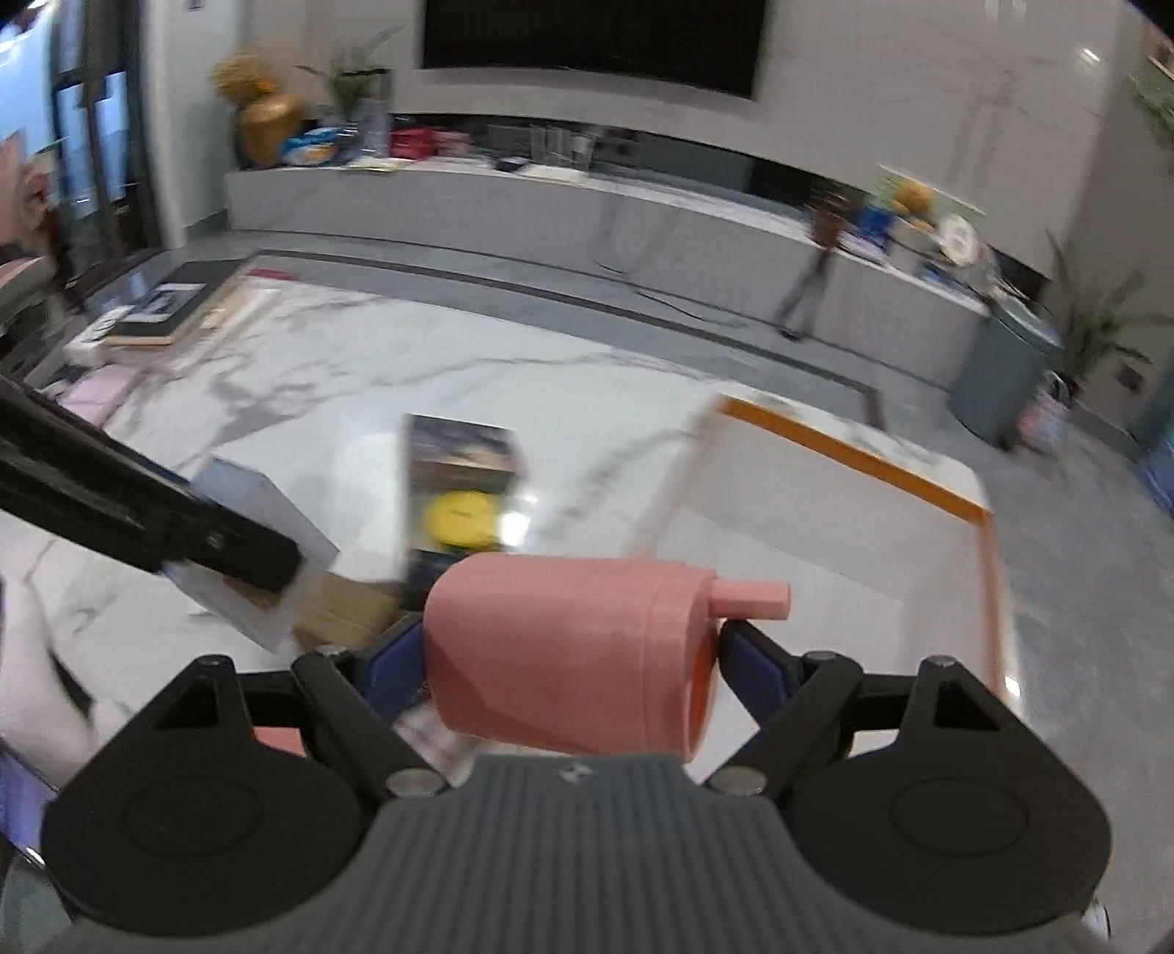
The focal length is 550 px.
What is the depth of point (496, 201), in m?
1.682
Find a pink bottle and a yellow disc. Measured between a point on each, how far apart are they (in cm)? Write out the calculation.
Pink bottle: at (556, 654), depth ≈ 11.8 cm
Yellow disc: at (462, 518), depth ≈ 39.7 cm
Offset in the image plane ≈ 8.1 cm
Depth offset = 39.7 − 11.8 = 27.9 cm
Distance = √(offset in the image plane² + depth offset²) = √(8.1² + 27.9²) = 29.1 cm
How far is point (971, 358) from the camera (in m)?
1.362
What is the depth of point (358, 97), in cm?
166.5
